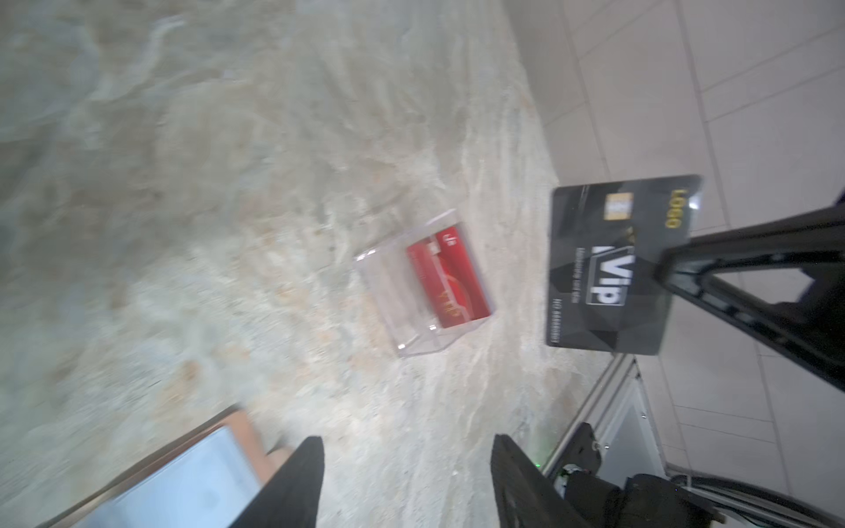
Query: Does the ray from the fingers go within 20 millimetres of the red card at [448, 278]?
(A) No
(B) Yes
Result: (A)
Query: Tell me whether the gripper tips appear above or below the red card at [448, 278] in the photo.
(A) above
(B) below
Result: (B)
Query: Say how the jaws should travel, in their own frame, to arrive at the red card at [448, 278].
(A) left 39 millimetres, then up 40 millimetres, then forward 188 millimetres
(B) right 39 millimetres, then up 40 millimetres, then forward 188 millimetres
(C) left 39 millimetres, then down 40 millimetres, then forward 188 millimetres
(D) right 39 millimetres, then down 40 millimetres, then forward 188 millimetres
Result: (D)
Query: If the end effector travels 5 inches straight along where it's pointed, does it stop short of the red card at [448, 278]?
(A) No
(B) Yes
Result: (B)
